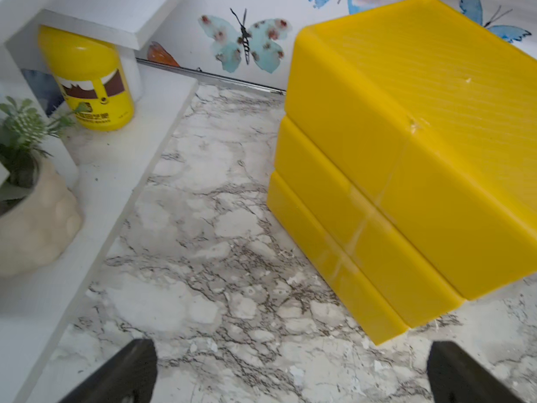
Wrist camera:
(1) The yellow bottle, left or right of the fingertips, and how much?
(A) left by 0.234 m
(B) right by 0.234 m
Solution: A
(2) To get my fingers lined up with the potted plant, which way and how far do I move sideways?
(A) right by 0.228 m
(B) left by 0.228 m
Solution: B
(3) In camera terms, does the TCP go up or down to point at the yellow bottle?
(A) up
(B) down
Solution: A
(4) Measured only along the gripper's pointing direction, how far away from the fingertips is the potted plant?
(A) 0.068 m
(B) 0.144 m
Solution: B
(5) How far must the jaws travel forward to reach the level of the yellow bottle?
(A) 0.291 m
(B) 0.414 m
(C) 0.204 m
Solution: A
